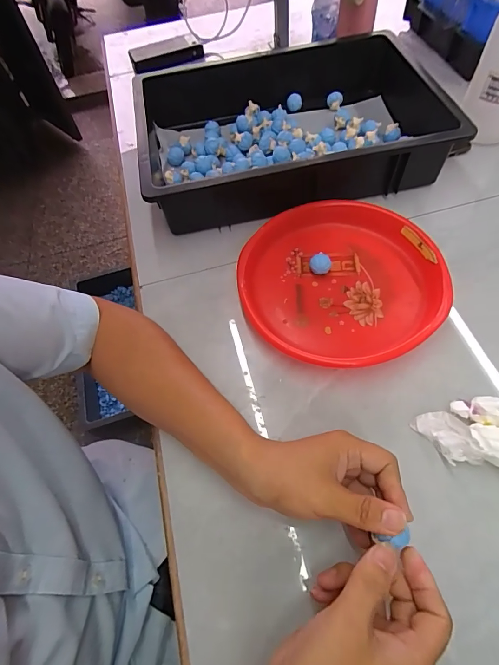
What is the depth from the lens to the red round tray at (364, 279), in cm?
47.6
